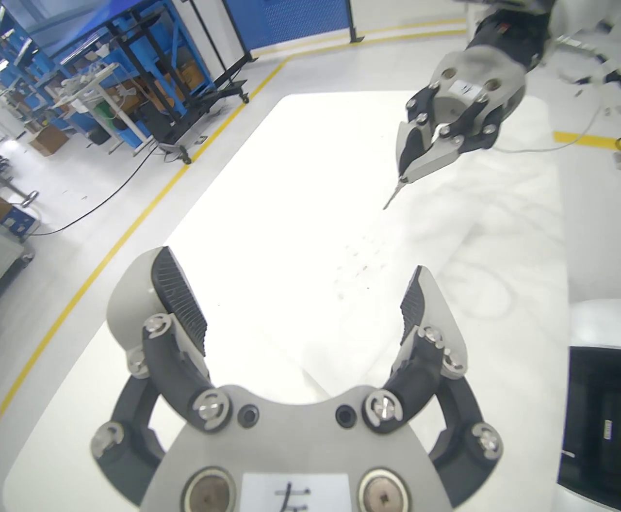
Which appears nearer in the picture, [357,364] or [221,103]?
[357,364]

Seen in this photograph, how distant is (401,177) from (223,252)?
11.53 inches

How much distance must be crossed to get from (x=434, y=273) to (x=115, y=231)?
2345 millimetres

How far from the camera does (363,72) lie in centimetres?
203.9

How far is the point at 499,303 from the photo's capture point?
251mm

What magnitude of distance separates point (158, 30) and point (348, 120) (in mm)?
2976

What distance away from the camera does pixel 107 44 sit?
203.5cm

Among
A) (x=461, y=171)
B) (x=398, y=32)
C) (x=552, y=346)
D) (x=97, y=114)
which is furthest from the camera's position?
(x=97, y=114)

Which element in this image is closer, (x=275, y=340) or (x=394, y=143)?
(x=275, y=340)

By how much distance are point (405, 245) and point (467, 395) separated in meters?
0.26

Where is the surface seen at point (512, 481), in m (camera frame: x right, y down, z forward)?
(0.186, 0.200, 0.177)

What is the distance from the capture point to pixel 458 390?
79mm

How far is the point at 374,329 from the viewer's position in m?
0.27

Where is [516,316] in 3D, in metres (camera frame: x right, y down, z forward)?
(0.235, 0.067, 0.241)

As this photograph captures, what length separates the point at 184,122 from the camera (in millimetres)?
2176

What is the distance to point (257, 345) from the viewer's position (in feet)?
0.96

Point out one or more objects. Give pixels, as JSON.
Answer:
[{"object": "small metal key", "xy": [392, 198]}]

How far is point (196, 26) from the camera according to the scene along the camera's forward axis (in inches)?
94.15
